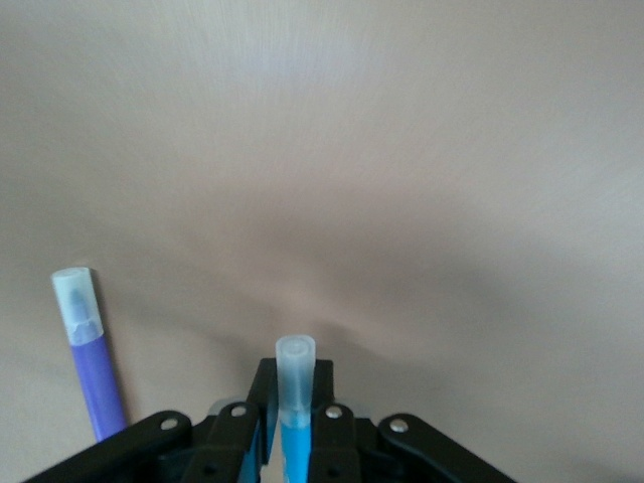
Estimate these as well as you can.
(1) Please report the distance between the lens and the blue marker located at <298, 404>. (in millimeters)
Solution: 154
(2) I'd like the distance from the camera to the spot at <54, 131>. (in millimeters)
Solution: 170
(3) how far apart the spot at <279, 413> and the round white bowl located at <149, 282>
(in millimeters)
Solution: Not found
